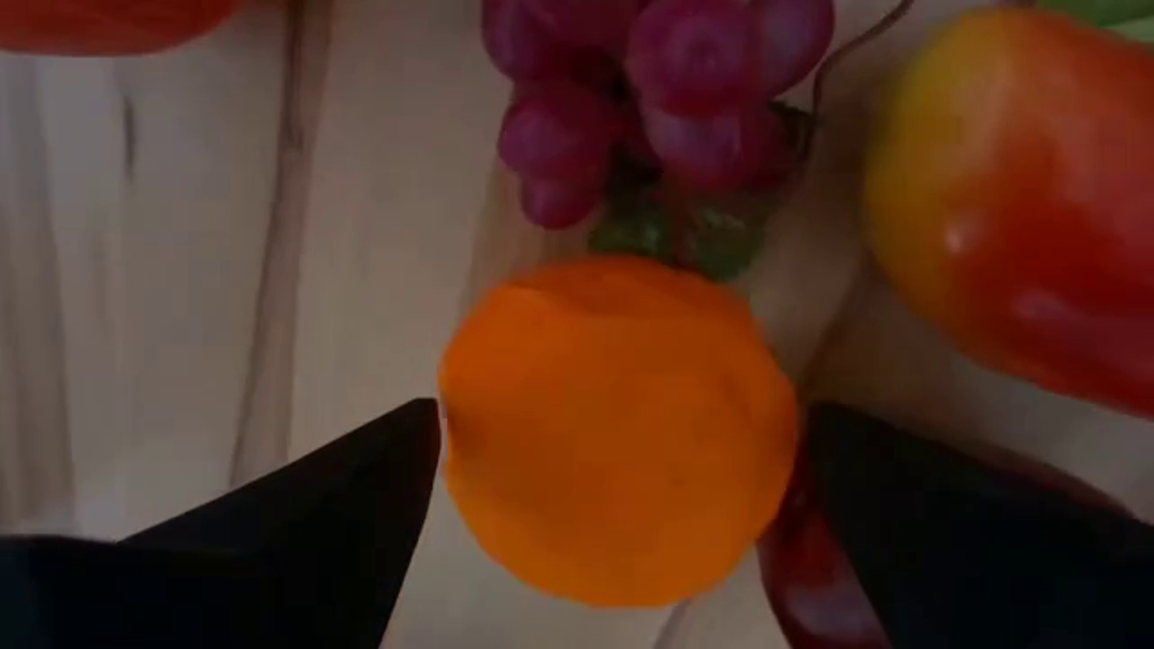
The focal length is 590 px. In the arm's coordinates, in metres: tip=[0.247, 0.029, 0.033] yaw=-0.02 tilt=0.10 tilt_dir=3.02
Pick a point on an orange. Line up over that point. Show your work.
Orange: pixel (619, 393)
Where the gripper would land: (635, 432)
Error right in the image ~ -0.003 m
Error up in the image ~ 0.013 m
Image right, in the arm's axes = (cos(yaw), sin(yaw)) = (cos(-0.02), sin(-0.02)) = (1.000, -0.020)
Image up, in the arm's axes = (-sin(yaw), cos(yaw)) = (0.020, 1.000)
Move = error right * image right + error up * image up = -0.003 * (1.000, -0.020) + 0.013 * (0.020, 1.000) = (-0.003, 0.013) m
Target = tip + move = (0.247, 0.029) + (-0.003, 0.013) = (0.244, 0.042) m
Distance to move = sqrt((-0.003)**2 + 0.013**2) = 0.013 m
Lined up before the move (within 0.02 m)? 0.013 < 0.02, so yes
